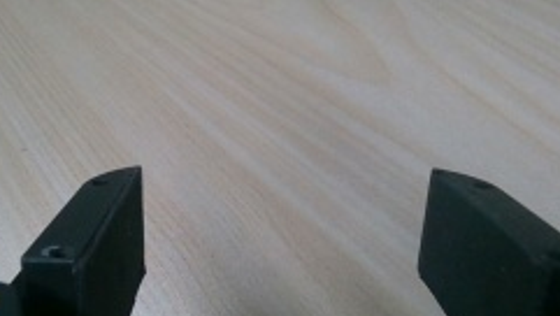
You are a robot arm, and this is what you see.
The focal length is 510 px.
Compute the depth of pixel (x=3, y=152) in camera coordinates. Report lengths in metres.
0.165 m

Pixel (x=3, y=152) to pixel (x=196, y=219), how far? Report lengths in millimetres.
77 mm

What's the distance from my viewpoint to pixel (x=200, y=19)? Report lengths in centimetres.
18.3 cm

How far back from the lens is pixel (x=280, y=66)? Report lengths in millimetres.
166 mm

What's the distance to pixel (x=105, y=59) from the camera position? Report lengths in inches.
7.1 in

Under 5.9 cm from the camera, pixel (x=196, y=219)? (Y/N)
N

